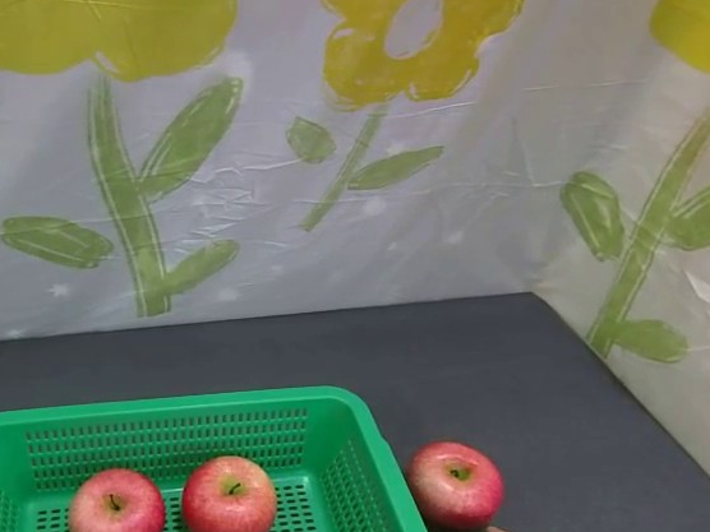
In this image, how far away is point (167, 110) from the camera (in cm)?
49.9

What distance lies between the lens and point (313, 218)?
0.665 m

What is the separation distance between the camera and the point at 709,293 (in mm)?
660

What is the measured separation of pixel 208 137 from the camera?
549 mm

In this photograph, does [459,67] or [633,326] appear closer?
[459,67]

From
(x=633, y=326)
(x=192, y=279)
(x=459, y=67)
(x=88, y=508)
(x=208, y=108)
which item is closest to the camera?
(x=88, y=508)

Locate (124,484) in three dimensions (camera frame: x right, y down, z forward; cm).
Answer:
(-18.7, 20.1, 47.7)

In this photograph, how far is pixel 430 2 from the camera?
53.8cm

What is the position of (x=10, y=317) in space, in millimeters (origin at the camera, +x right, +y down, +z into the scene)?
(-386, 65, 631)

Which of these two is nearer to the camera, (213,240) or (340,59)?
(340,59)

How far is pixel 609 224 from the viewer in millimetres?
782

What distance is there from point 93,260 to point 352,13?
353 millimetres

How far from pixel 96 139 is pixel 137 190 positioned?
0.252 ft

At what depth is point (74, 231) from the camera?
55.6cm

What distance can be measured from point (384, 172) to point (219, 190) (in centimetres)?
17.0

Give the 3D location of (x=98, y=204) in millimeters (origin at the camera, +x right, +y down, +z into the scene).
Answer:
(-237, -65, 539)

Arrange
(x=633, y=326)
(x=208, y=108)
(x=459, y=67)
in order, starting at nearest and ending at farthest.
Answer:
(x=208, y=108) → (x=459, y=67) → (x=633, y=326)

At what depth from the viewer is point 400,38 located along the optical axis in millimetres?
550

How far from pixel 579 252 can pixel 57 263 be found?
61.7 centimetres

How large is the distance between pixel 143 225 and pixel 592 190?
1.670 feet

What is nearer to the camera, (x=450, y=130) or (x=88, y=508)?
(x=88, y=508)

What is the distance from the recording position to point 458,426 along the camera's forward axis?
704 millimetres

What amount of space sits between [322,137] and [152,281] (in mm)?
258
